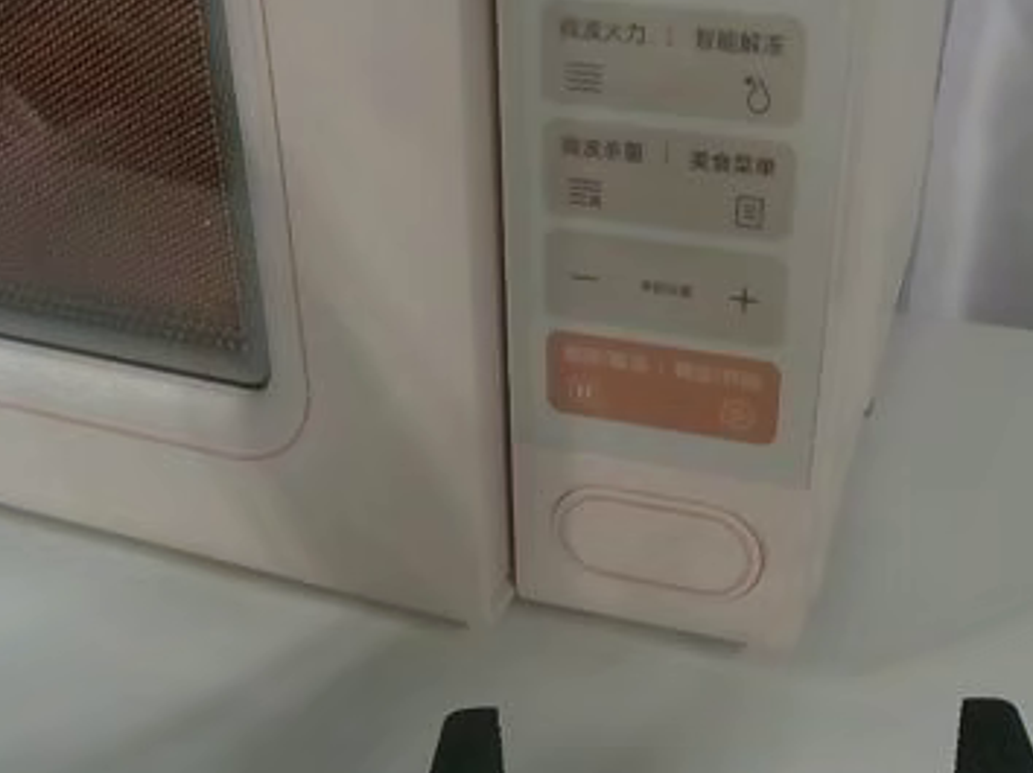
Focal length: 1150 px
From where this photo was taken, how far away is the button @ (634,538)? Tell me briefly. The depth is 30.4 cm.
Can you estimate how long the button @ (634,538) is? Tell me briefly. That's around 5.6 cm.
